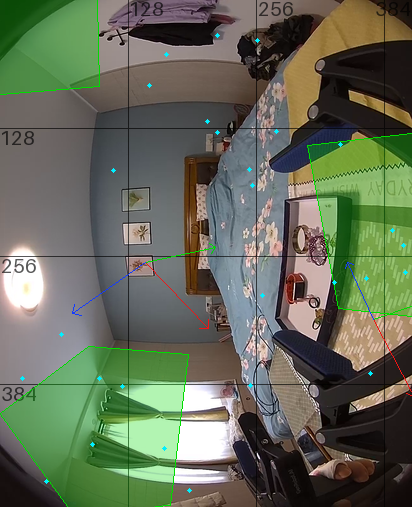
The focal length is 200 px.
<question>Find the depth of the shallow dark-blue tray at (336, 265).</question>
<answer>Depth: 25.1 cm.</answer>
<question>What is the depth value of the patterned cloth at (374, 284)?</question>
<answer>Roughly 19.5 cm from the viewpoint.</answer>
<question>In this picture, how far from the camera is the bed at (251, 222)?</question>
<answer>I'd estimate 102.9 cm.</answer>
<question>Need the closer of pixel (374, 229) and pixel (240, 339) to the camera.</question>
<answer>Pixel (374, 229) is in front.</answer>
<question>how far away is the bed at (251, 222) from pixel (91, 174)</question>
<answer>They're about 239.5 cm apart.</answer>
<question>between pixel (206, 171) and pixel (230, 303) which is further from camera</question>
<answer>Pixel (206, 171) lies farther out.</answer>
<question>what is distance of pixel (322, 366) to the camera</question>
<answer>Looks like 6.3 cm.</answer>
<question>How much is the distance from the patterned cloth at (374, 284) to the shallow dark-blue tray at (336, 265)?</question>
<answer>It comes to 6.8 cm.</answer>
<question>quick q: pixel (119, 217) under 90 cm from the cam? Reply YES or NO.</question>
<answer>NO</answer>
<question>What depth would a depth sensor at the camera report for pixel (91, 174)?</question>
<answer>That's 210.4 cm.</answer>
